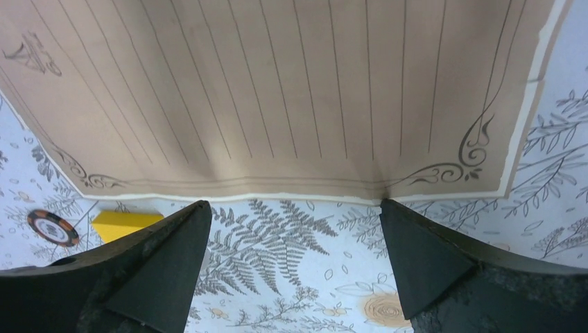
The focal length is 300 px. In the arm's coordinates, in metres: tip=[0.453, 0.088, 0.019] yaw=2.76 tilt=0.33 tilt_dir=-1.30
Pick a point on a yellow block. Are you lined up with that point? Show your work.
Yellow block: pixel (115, 225)
Spot straight below the gripper: (300, 189)
Gap right in the image ≈ -0.123 m
Gap up in the image ≈ -0.043 m
Image right, in the arm's axes = (cos(yaw), sin(yaw)) = (cos(2.76), sin(2.76)) = (-0.928, 0.372)
Image up, in the arm's axes = (-sin(yaw), cos(yaw)) = (-0.372, -0.928)
Move = gap right · image right + gap up · image up = -0.123 · (-0.928, 0.372) + (-0.043) · (-0.372, -0.928) = (0.130, -0.006) m
New position = tip + move = (0.453, 0.088) + (0.130, -0.006) = (0.583, 0.082) m
Length of the move = √(0.130² + (-0.006)²) = 0.130 m
Lined up (within 0.02 m)? 0.130 ≥ 0.02, so no
